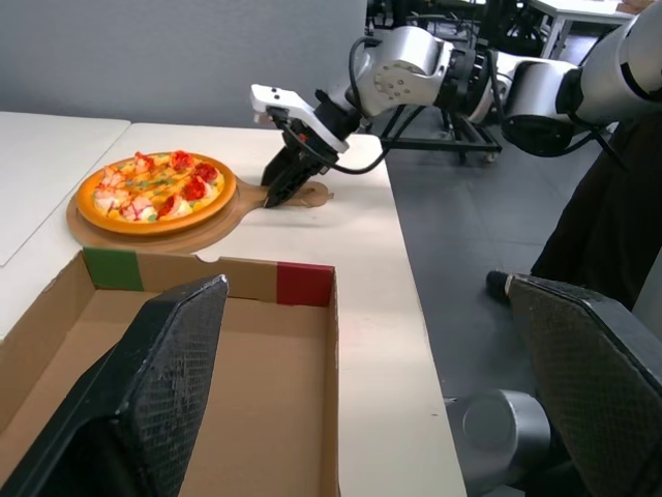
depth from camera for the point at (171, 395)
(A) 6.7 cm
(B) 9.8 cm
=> (A) 6.7 cm
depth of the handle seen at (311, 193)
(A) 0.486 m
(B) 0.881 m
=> (A) 0.486 m
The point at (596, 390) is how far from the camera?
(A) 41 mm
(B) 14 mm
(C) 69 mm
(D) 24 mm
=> (C) 69 mm
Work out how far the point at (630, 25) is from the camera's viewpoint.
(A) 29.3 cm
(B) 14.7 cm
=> (A) 29.3 cm
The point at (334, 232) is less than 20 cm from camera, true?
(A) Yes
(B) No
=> (B) No
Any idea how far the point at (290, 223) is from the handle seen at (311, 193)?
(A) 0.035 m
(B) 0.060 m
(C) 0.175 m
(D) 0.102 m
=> (B) 0.060 m
